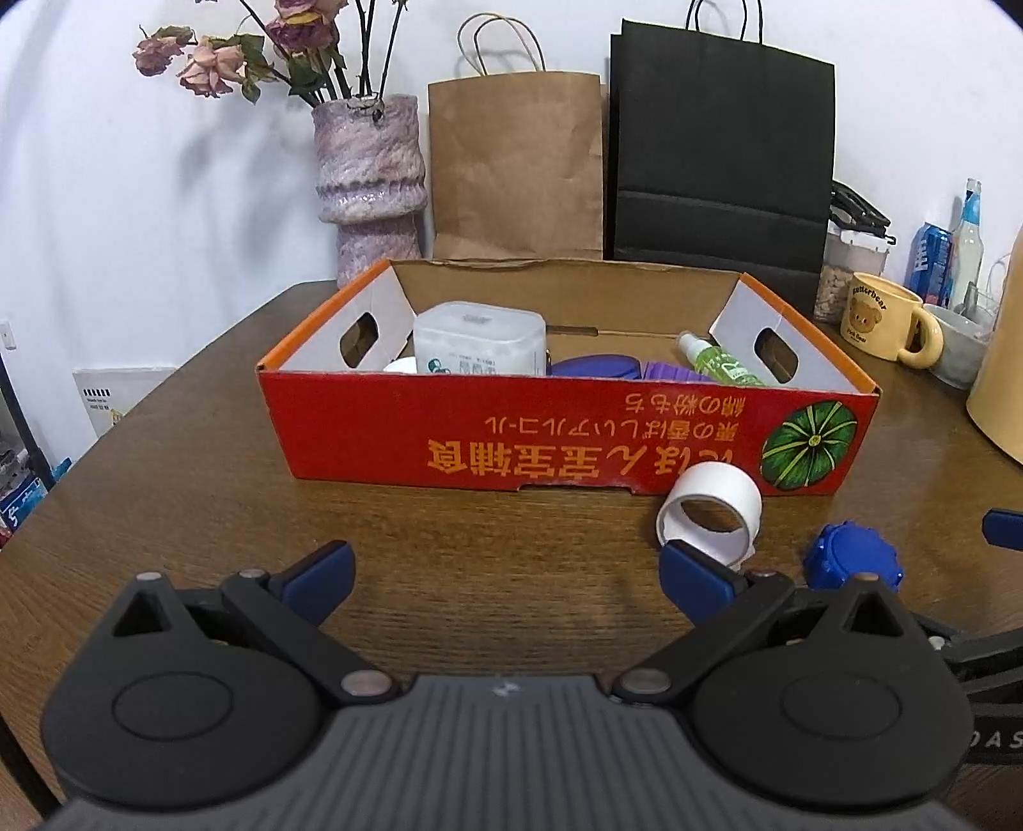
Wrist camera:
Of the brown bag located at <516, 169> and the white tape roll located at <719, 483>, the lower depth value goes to the white tape roll.
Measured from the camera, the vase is 0.468 m away.
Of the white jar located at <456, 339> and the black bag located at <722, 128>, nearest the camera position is the white jar.
